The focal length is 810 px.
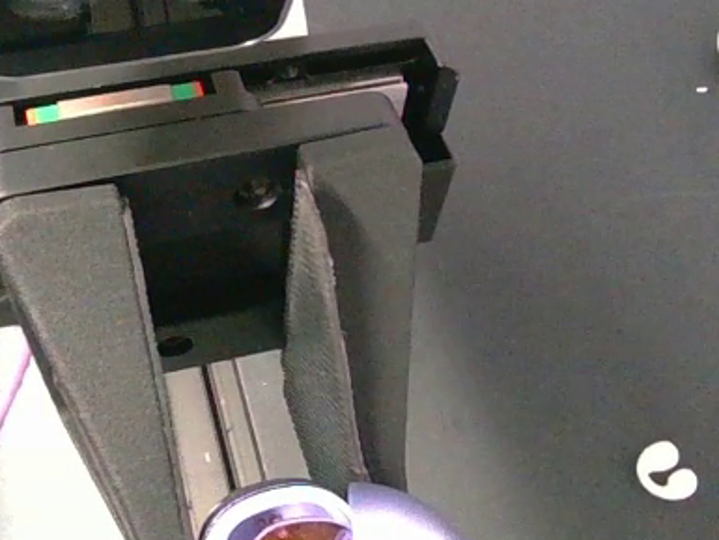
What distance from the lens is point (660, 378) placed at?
1.419 ft

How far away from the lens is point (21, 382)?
433 millimetres

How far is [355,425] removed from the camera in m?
0.136

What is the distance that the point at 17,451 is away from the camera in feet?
1.382

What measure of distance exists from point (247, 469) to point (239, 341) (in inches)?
10.40

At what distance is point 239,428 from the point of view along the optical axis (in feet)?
1.393

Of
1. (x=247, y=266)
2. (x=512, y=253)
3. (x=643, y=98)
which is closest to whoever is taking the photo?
(x=247, y=266)

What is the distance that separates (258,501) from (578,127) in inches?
15.98

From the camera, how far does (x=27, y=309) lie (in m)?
0.119

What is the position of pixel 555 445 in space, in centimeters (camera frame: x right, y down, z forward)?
(9.7, 8.8, 42.1)

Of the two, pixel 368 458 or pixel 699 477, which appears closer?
pixel 368 458

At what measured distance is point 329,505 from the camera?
0.419 feet

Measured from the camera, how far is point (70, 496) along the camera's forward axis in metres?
0.413

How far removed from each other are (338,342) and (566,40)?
0.428 m

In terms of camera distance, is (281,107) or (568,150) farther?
(568,150)

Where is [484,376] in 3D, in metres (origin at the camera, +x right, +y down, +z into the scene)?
(0.064, 0.055, 0.434)

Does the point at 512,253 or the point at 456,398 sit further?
the point at 512,253

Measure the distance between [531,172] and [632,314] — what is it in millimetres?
97

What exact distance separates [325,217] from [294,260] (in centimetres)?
1.4

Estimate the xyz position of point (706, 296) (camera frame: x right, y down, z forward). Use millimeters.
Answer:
(184, 13, 449)

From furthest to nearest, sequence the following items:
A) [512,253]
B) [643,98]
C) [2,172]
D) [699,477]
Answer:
[643,98]
[512,253]
[699,477]
[2,172]

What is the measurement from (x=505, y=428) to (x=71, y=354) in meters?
0.332

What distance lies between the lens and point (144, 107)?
132mm
